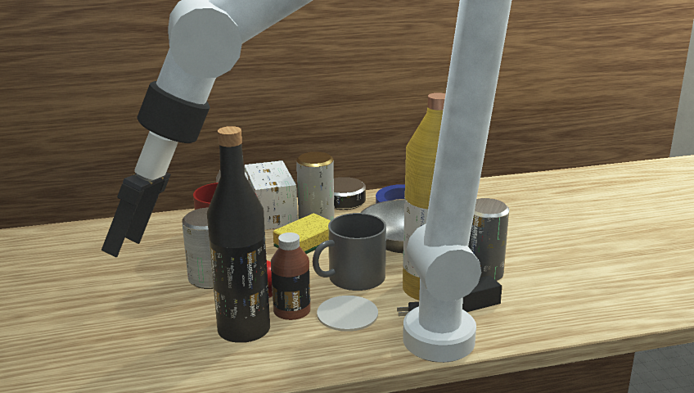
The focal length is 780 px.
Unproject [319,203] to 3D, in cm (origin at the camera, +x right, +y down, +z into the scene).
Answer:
(-4.9, 1.2, 140.2)

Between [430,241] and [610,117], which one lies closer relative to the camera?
[430,241]

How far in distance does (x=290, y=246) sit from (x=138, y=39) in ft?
2.288

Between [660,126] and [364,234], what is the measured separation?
3.471 feet

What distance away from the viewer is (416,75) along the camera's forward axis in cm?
175.7

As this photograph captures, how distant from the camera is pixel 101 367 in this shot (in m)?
1.047

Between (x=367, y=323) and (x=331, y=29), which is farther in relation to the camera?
(x=331, y=29)

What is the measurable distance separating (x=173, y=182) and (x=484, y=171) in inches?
29.03

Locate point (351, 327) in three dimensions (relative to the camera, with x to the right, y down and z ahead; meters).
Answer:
(0.006, 0.188, 1.120)

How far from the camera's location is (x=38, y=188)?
5.430 feet

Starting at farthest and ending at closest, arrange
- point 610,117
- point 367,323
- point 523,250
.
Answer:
point 610,117 > point 523,250 > point 367,323

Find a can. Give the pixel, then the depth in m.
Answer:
(489,236), 1.197 m

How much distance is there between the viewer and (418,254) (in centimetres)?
102.4

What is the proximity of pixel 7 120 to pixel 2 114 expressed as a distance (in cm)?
1.6

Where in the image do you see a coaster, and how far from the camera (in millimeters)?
(347, 313), 1155 millimeters

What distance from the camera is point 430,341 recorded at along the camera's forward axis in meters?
1.039

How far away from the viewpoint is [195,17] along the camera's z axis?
32.15 inches

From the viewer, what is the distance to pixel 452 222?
0.985 metres

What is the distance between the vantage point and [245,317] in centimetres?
107.9
